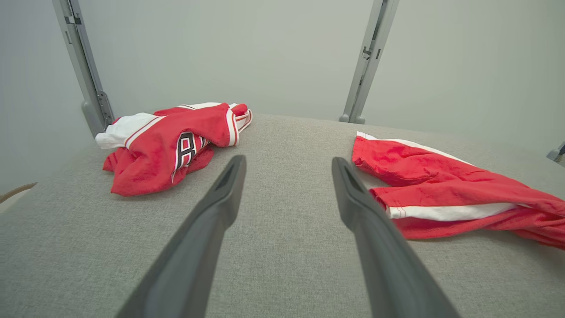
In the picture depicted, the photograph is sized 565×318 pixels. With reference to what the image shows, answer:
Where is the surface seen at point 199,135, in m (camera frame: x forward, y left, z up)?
(0.288, 0.111, 0.022)

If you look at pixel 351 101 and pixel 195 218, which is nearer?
pixel 195 218

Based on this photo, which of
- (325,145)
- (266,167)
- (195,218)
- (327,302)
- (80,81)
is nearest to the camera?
(195,218)

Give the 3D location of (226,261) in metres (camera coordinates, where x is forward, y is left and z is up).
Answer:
(0.211, 0.055, -0.108)

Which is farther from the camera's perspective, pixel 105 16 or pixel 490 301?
pixel 105 16

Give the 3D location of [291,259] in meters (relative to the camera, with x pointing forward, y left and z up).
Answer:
(0.220, -0.010, -0.110)

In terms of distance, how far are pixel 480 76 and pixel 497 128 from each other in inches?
11.46

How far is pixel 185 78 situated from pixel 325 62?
0.524m

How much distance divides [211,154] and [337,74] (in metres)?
0.634

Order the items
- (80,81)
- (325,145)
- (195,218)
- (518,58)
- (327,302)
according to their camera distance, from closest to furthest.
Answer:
(195,218), (327,302), (325,145), (80,81), (518,58)

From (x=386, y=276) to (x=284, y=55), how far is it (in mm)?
798

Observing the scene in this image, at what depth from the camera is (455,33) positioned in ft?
2.333

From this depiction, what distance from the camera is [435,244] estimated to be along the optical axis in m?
0.248

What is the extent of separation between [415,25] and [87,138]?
117.8 centimetres

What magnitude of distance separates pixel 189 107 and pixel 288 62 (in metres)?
0.477

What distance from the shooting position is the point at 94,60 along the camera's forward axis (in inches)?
29.95

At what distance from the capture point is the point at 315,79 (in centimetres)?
80.6

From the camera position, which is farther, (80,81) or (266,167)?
(80,81)

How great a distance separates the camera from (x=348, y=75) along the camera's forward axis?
2.614 ft

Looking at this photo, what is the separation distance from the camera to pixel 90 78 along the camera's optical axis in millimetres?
781

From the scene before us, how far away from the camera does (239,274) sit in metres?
0.204

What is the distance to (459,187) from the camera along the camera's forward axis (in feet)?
0.807

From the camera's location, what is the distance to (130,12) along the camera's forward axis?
680mm
